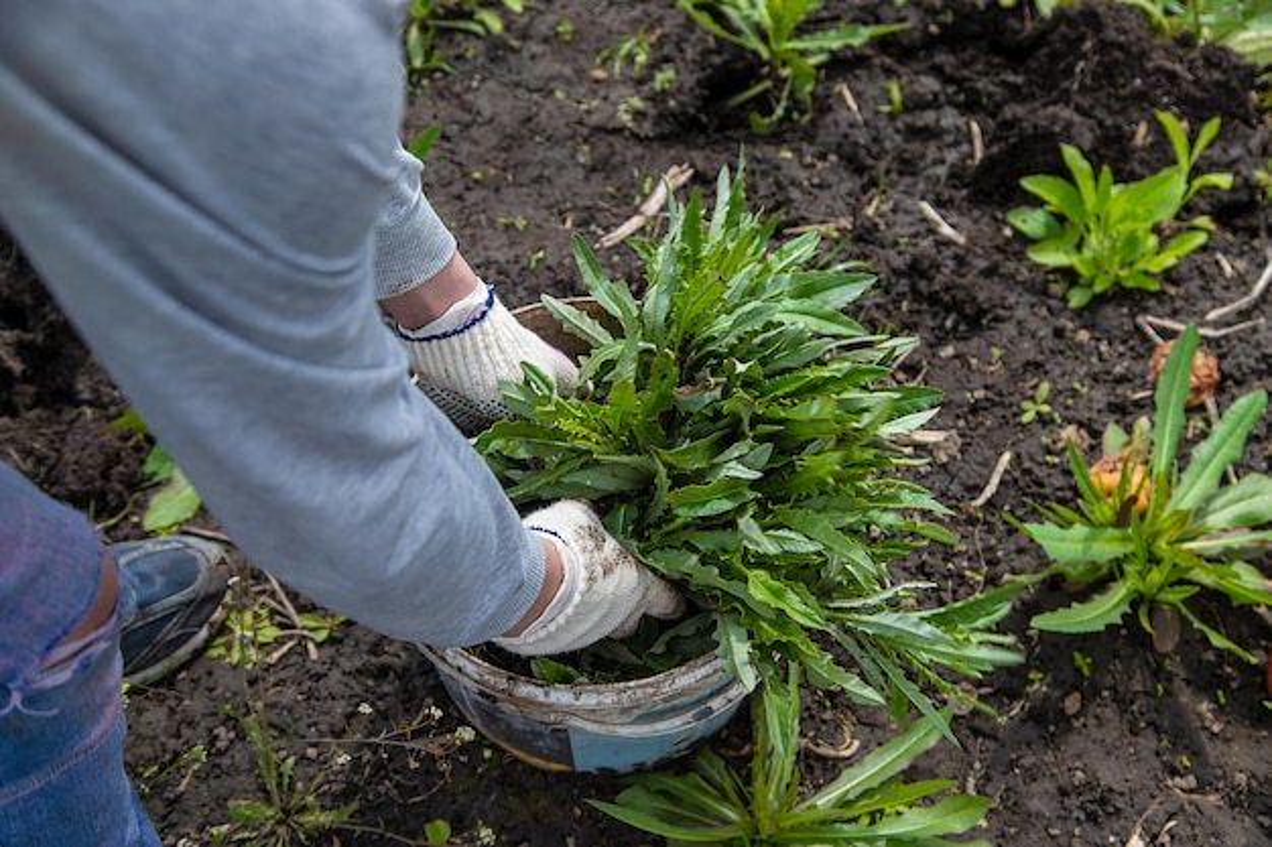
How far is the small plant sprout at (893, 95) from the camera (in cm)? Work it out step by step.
Endpoints: (897, 78), (887, 114)
Real size ≈ 8.3 cm
Apparent size = √((897 - 887)² + (114 - 78)²) = 37 px
Focal length ≈ 1210 px
Depth = focal length · real size / apparent size = 1210 · 8.3 / 37 = 271.4 cm
